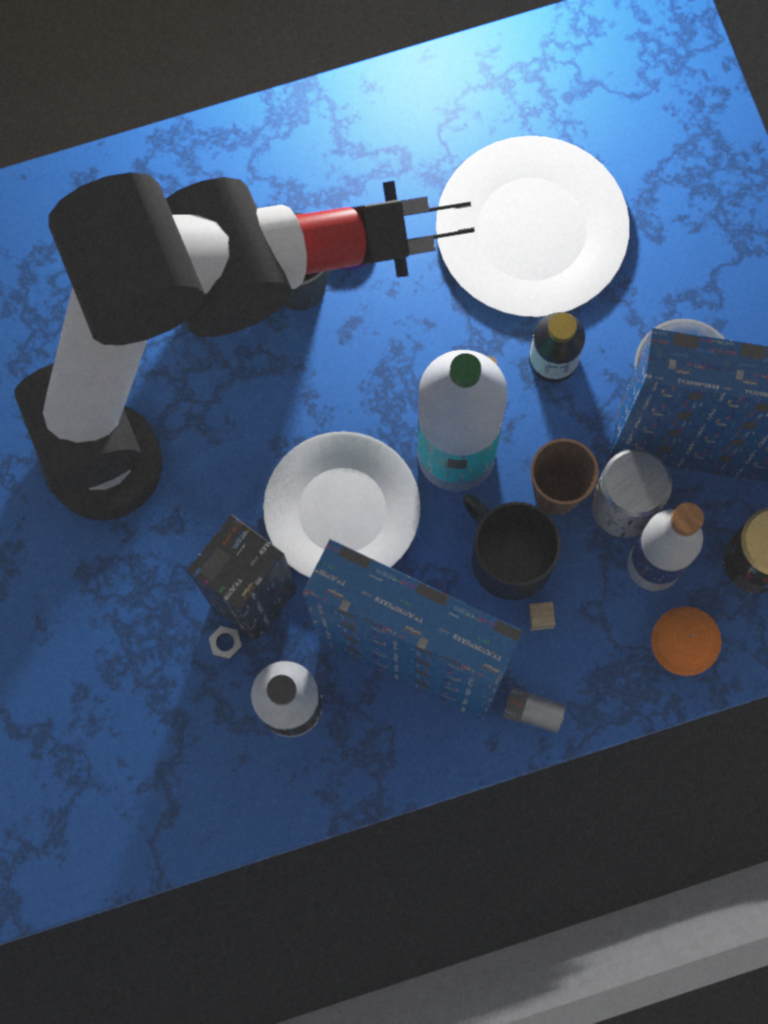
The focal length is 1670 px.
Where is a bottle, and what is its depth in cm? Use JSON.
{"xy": [460, 419], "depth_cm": 162.8}
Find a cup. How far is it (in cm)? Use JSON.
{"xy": [562, 475], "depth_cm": 186.9}
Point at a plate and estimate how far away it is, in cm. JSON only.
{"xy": [533, 226], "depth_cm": 193.7}
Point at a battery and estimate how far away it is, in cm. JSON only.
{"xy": [534, 710], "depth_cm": 178.1}
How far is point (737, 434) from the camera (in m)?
1.72
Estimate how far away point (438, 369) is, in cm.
163.1
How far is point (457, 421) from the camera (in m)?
1.63
